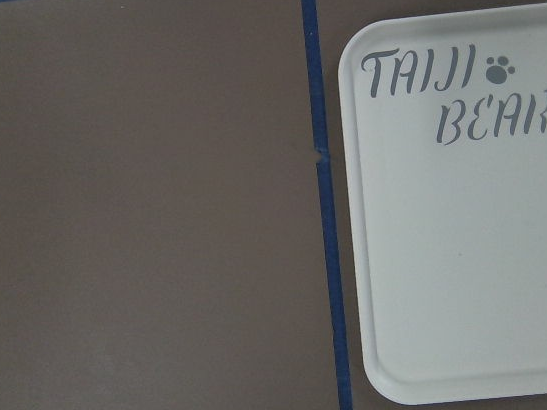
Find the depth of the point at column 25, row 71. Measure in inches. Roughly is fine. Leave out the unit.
13
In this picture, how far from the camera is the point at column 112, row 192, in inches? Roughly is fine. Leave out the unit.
13
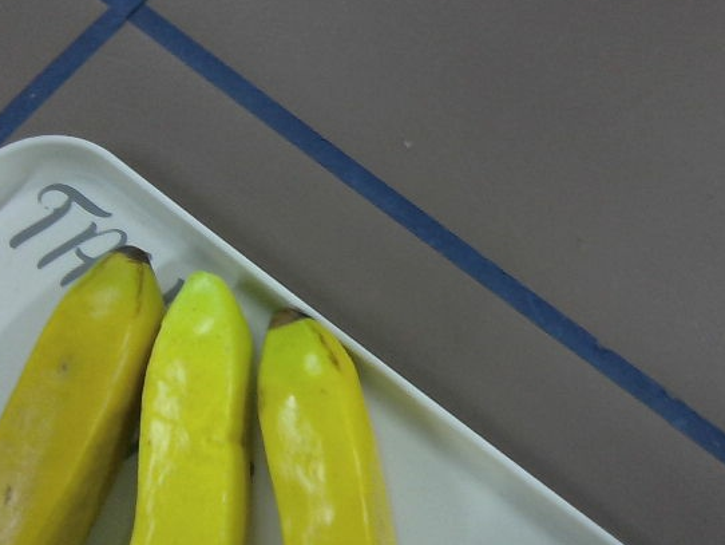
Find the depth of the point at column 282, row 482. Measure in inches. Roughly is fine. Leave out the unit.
8
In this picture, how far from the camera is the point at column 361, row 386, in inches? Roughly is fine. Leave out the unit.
9
